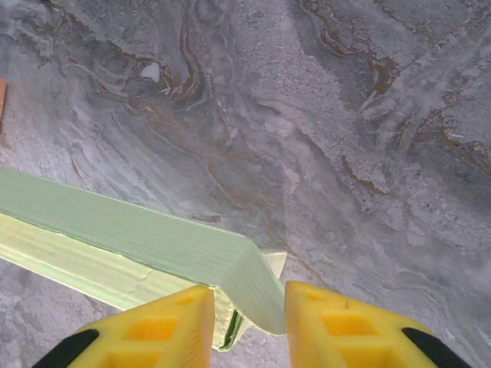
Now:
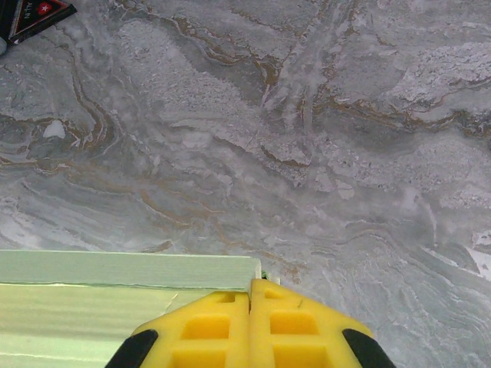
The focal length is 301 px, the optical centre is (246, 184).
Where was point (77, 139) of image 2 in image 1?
[167, 88]
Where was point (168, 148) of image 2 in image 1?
[248, 125]
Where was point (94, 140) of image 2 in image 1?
[183, 93]
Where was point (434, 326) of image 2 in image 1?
out of view
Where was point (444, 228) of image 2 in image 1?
out of view
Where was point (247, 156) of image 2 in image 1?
[324, 160]
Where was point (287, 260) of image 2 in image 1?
[325, 280]
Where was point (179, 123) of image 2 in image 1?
[267, 103]
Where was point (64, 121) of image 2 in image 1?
[161, 65]
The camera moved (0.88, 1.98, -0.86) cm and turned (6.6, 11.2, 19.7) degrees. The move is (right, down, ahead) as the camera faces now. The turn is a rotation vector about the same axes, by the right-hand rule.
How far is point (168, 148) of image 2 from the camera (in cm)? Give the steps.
Match in image 1: (248, 125)
Lens distortion: small
With the camera's turn undone = (248, 125) rotated by (-6.6, -11.2, -19.7) degrees = (176, 172)
Parallax in y = 172 − 148 = 24 px
Pixels from centre = 172 − 184 = -12 px
Depth = (focal length × move down − pixels from centre × move ahead) ÷ parallax = (301 × 1.98 − (-12) × (-0.86)) ÷ 24 = (595.98 − 10.32) ÷ 24 = 585.66 ÷ 24 = 24.4 cm
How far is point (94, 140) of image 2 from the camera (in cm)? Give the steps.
Match in image 1: (183, 93)
Lens distortion: small
With the camera's turn undone = (183, 93) rotated by (-6.6, -11.2, -19.7) degrees = (98, 162)
Parallax in y = 162 − 140 = 22 px
Pixels from centre = 162 − 184 = -22 px
Depth = (focal length × move down − pixels from centre × move ahead) ÷ parallax = (301 × 1.98 − (-22) × (-0.86)) ÷ 22 = (595.98 − 18.92) ÷ 22 = 577.06 ÷ 22 = 26.2 cm
